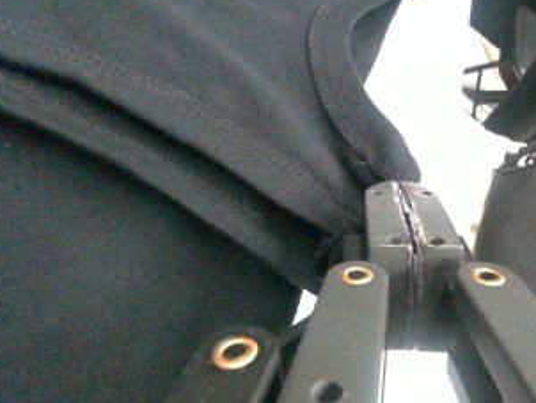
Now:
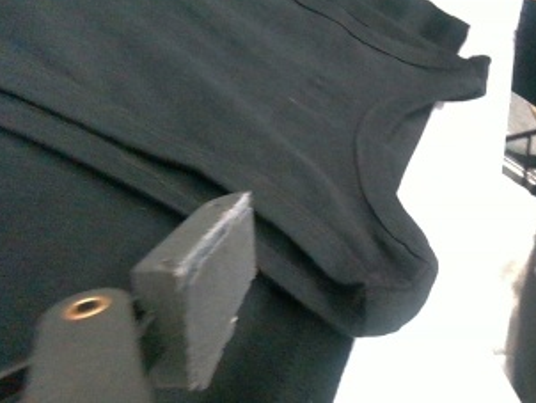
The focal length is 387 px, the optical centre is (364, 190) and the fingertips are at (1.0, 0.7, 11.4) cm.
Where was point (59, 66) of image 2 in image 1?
out of view
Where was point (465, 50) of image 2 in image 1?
out of view
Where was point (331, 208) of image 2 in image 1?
[277, 123]
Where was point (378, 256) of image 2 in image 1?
[343, 179]
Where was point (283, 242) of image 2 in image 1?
[209, 168]
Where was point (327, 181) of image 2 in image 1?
[270, 90]
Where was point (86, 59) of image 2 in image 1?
out of view
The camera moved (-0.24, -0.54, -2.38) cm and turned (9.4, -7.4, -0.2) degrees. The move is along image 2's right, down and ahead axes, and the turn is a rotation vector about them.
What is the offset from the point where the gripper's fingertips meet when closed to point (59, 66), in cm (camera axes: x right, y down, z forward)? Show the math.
Match in image 1: out of view, so can't triangulate
Depth by eye ~ 15.3 cm
Right of the camera ~ -12.2 cm
Down from the camera ~ -5.0 cm
Offset = (right, down, depth) - fingertips = (-12.2, -5.0, 15.3) - (1.0, 0.7, 11.4) = (-13.2, -5.7, 3.9) cm
Is that point where the fingertips would close? no
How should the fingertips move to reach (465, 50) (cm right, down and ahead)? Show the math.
Match in image 1: out of view, so can't triangulate
Depth by eye ~ 32.3 cm
Right of the camera ~ 8.6 cm
Down from the camera ~ -11.7 cm
Offset = (right, down, depth) - fingertips = (8.6, -11.7, 32.3) - (1.0, 0.7, 11.4) = (7.6, -12.4, 20.9) cm
Is that point where the fingertips would close? no
